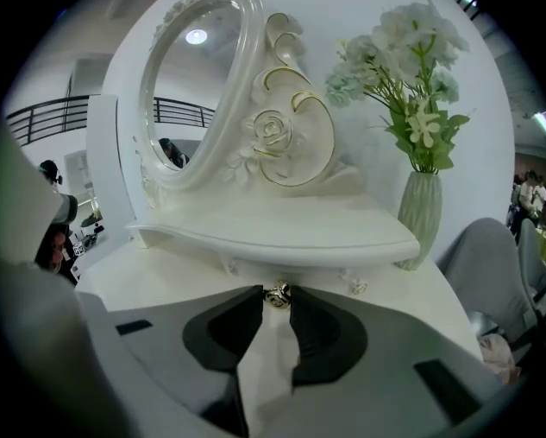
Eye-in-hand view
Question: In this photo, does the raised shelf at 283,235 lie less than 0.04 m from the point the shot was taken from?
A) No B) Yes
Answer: A

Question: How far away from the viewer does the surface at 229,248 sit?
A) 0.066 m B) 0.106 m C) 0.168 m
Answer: B

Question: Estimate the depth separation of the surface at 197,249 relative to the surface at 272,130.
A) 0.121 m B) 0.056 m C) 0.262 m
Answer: A

